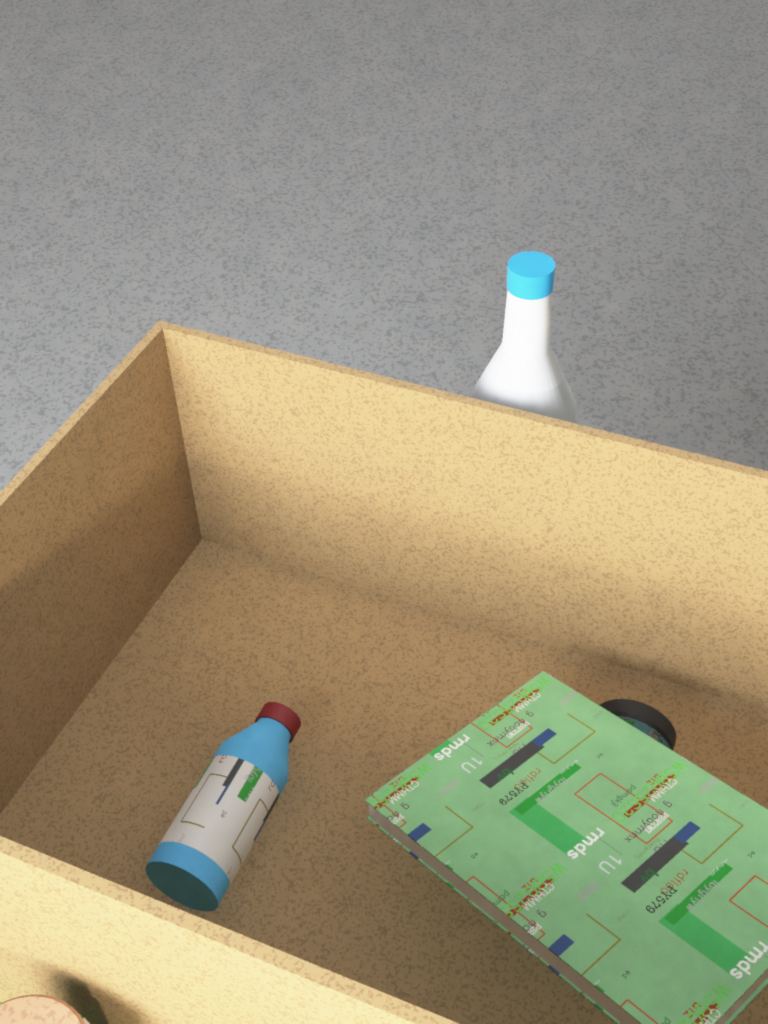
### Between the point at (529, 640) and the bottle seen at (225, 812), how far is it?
0.28 meters.

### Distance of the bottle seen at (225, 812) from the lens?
0.79 meters.

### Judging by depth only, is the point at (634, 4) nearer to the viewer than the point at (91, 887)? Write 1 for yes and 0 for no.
0

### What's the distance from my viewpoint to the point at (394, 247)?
2.65 meters.

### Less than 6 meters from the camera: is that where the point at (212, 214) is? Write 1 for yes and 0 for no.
1

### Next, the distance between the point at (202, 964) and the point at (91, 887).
0.06 meters.

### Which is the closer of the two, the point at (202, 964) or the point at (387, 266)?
The point at (202, 964).

